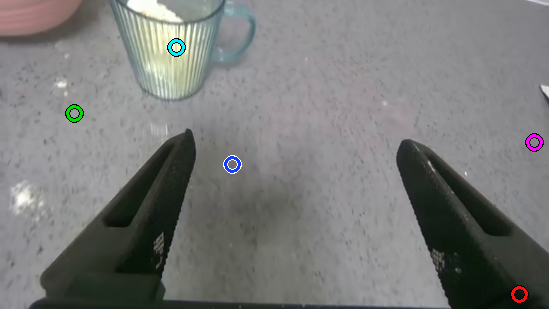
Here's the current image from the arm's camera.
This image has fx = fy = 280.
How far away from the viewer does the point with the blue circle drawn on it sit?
275 millimetres

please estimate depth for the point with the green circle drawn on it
247 millimetres

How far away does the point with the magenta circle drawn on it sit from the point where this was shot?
448 millimetres

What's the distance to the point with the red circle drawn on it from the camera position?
60 millimetres

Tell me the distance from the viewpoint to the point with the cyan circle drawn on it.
212 millimetres

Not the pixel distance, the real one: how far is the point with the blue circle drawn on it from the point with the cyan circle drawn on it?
115 millimetres

